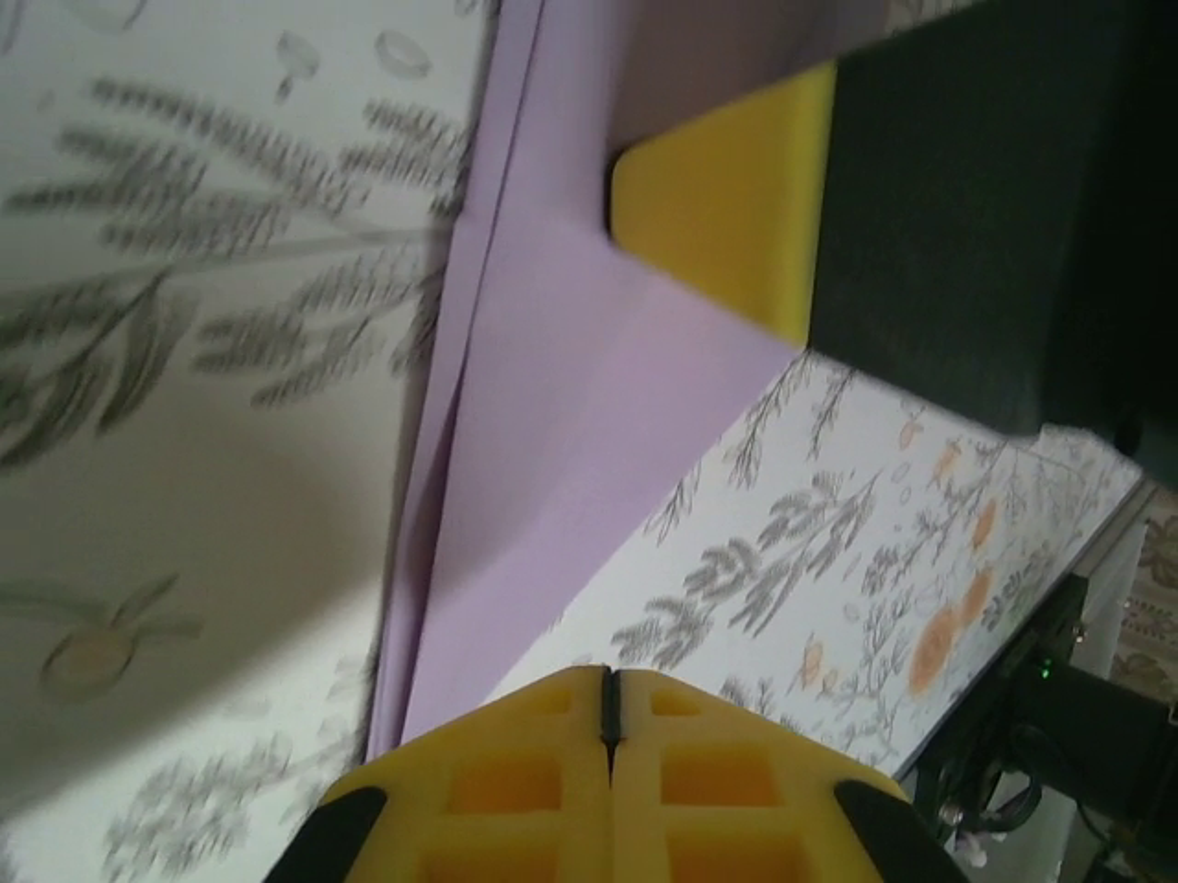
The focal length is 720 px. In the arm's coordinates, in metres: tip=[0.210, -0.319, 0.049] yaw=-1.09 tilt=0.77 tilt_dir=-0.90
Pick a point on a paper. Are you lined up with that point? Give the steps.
Paper: at (553, 444)
Going straight down, the gripper lands at: (462, 605)
Gap right in the picture ≈ 0.020 m
Gap up in the picture ≈ 0.023 m
Picture right, in the arm's axes = (cos(yaw), sin(yaw)) = (cos(-1.09), sin(-1.09)) = (0.462, -0.887)
Picture up, in the arm's axes = (-sin(yaw), cos(yaw)) = (0.887, 0.462)
Move = gap right * picture right + gap up * picture up = 0.020 * (0.462, -0.887) + 0.023 * (0.887, 0.462) = (0.030, -0.007) m
New position = tip + move = (0.210, -0.319) + (0.030, -0.007) = (0.240, -0.326) m
Length of the move = sqrt(0.030^2 + (-0.007)^2) = 0.031 m
Lined up (within 0.02 m)? 0.031 >= 0.02, so no
